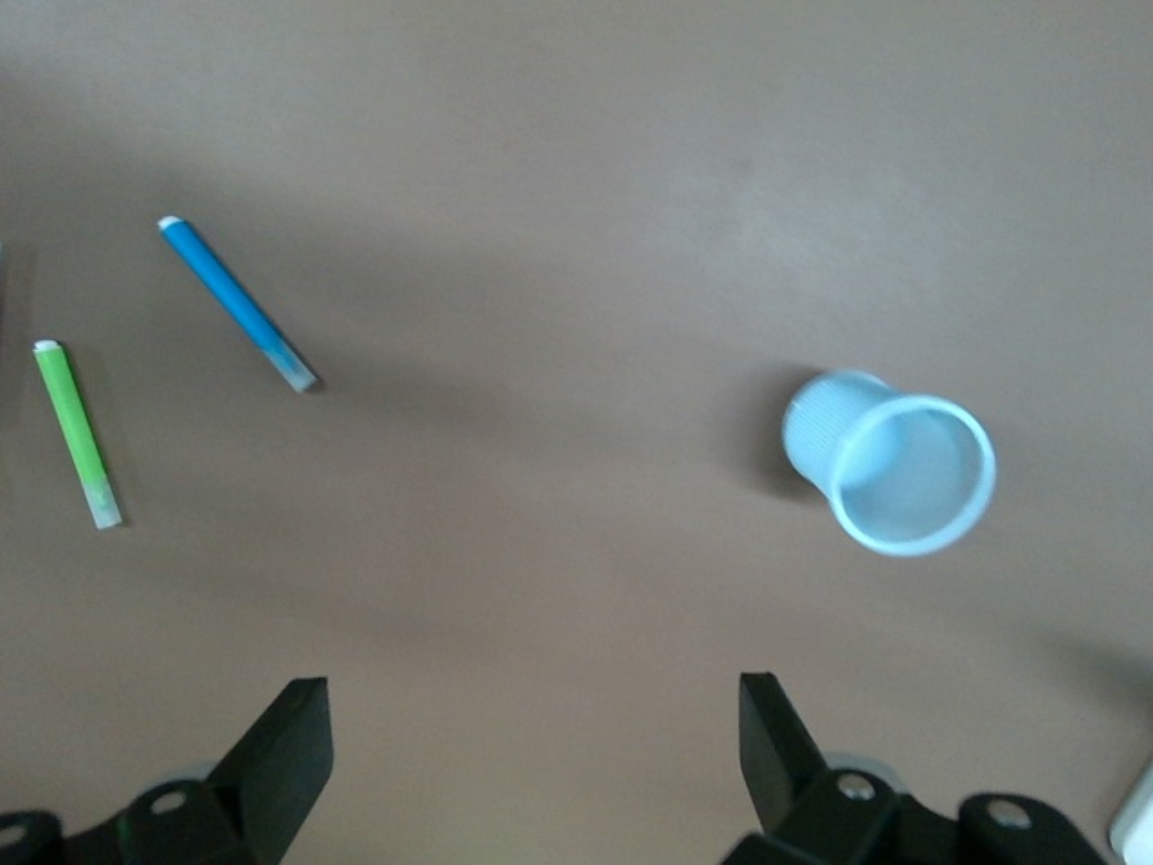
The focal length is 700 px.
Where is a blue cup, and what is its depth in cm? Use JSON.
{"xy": [892, 467], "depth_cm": 46.5}
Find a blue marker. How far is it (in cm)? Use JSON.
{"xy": [238, 303], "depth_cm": 44.1}
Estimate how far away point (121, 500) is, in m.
0.491
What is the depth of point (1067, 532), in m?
0.485
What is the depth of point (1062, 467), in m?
0.473
